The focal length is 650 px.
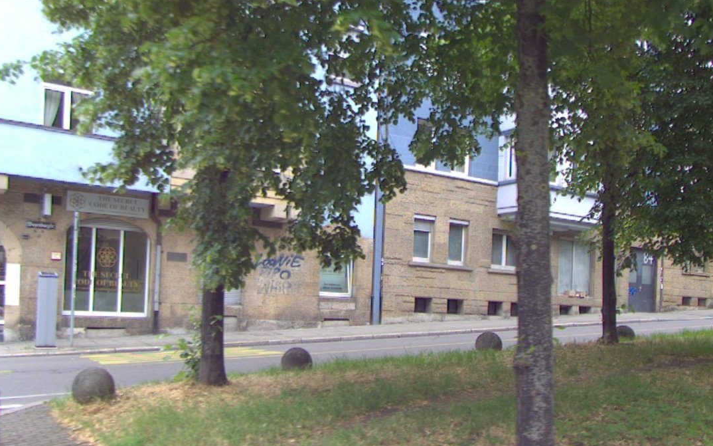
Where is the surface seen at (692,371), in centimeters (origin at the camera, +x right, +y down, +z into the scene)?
(435, 185, 861)

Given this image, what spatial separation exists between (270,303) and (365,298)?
360cm

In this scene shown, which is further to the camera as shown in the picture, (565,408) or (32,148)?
(32,148)

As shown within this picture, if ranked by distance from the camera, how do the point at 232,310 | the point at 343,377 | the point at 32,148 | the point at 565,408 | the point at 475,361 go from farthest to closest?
the point at 232,310 → the point at 32,148 → the point at 475,361 → the point at 343,377 → the point at 565,408

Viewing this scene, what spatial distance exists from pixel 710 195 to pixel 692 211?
33cm

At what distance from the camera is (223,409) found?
21.7 feet

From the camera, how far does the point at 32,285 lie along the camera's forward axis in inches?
561

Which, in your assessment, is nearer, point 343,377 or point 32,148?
point 343,377

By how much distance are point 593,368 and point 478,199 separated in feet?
53.5

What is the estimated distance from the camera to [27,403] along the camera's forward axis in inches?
314

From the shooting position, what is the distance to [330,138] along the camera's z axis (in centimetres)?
543

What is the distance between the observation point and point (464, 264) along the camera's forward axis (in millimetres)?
24214

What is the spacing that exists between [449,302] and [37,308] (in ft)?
48.1

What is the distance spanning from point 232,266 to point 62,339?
11.5 m

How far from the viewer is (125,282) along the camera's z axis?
17597mm

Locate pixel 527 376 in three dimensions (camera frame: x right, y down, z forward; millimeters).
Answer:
(1020, 886, 3915)

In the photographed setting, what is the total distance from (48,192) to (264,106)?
47.8 ft

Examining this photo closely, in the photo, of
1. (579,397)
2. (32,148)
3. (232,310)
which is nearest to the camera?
(579,397)

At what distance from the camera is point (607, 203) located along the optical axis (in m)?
11.4

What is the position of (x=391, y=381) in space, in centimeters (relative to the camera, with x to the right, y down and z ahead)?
(41, 180, 765)

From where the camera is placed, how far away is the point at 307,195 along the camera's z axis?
5.60 meters

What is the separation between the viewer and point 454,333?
18820 millimetres

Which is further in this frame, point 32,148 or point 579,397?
point 32,148
